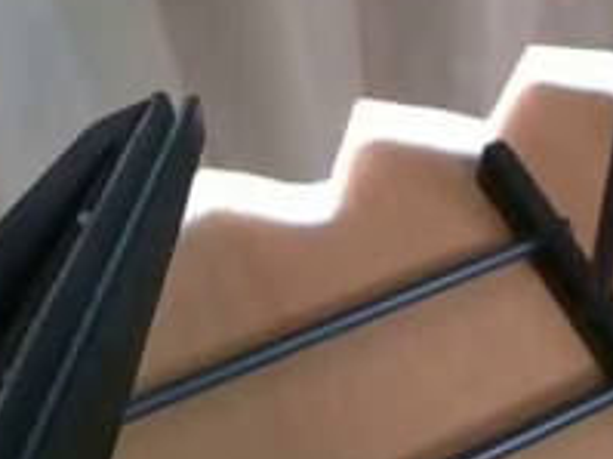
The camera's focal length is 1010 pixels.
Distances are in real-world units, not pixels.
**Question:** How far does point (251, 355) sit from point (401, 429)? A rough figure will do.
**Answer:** Roughly 14 centimetres

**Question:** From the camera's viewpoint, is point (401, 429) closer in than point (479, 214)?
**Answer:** Yep

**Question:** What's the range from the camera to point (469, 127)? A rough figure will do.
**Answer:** Roughly 102 centimetres

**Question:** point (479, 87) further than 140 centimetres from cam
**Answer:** Nope

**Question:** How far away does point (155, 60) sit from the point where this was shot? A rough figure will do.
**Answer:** Roughly 87 centimetres

